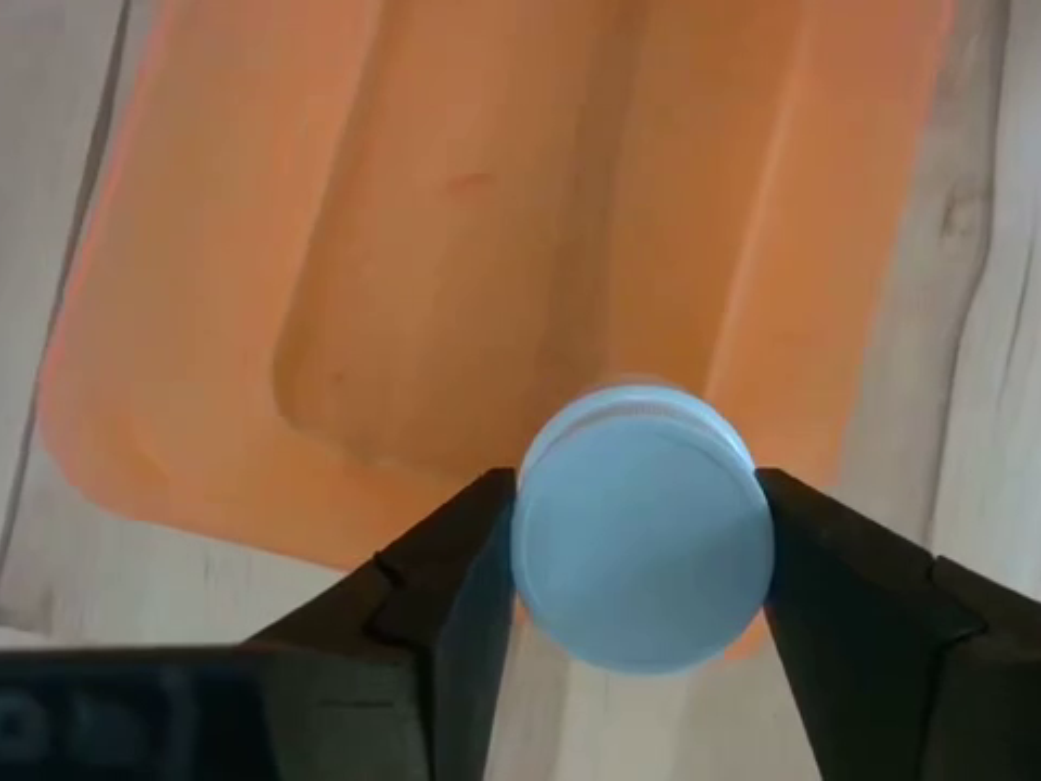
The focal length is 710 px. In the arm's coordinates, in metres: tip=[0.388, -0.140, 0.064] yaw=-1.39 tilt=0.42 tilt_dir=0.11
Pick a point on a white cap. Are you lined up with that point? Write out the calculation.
White cap: at (640, 510)
Spot straight below the gripper: (647, 508)
Error right in the picture ≈ -0.004 m
Error up in the picture ≈ 0.002 m
Picture right, in the arm's axes = (cos(yaw), sin(yaw)) = (cos(-1.39), sin(-1.39)) = (0.180, -0.984)
Picture up, in the arm's axes = (-sin(yaw), cos(yaw)) = (0.984, 0.180)
Move = error right × picture right + error up × picture up = -0.004 × (0.180, -0.984) + 0.002 × (0.984, 0.180) = (0.001, 0.004) m
New position = tip + move = (0.388, -0.140) + (0.001, 0.004) = (0.389, -0.136) m
Distance to move = √(0.001² + 0.004²) = 0.004 m
Lined up (within 0.02 m)? 0.004 < 0.02, so yes
